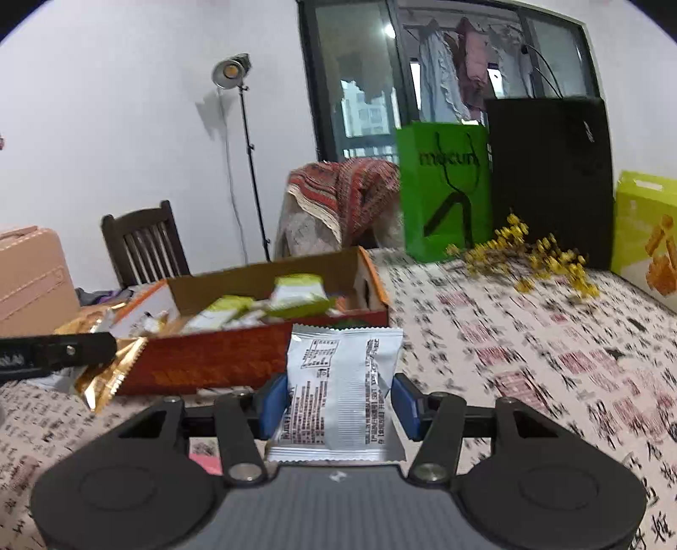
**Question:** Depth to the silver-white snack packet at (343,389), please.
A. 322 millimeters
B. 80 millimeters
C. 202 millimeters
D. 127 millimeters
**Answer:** D. 127 millimeters

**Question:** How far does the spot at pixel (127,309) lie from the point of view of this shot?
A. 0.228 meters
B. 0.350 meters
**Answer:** B. 0.350 meters

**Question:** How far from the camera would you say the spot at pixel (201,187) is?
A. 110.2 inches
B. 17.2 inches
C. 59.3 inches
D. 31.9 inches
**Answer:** C. 59.3 inches

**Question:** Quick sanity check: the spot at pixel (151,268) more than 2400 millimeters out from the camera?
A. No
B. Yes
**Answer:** A. No

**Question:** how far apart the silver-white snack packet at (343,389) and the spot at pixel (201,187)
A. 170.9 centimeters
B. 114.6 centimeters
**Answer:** A. 170.9 centimeters

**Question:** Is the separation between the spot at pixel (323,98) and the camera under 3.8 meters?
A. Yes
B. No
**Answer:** A. Yes

